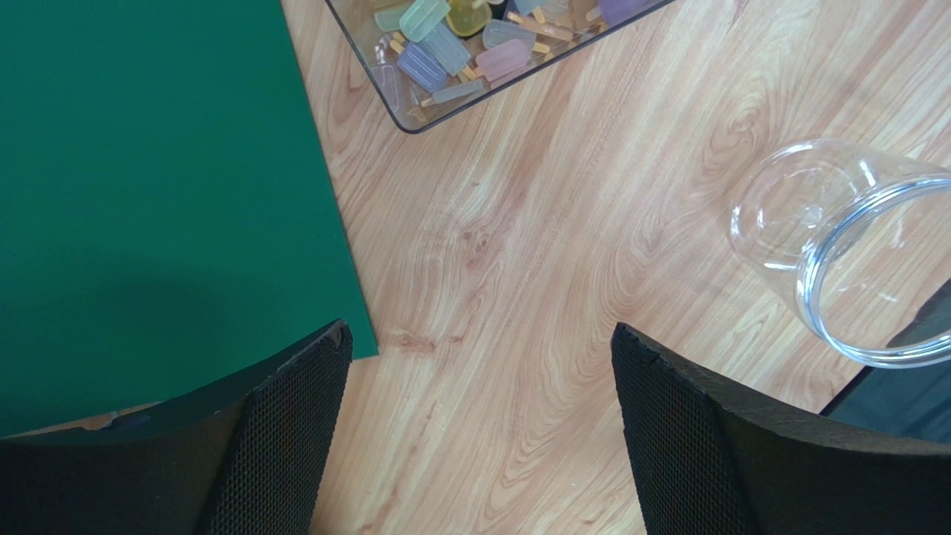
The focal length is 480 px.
To be level with the green notebook seen at (176, 264), the gripper must still advance 12.0 centimetres.
The TCP must translate sideways to align with the green notebook seen at (176, 264), by 19.9 centimetres to the left.
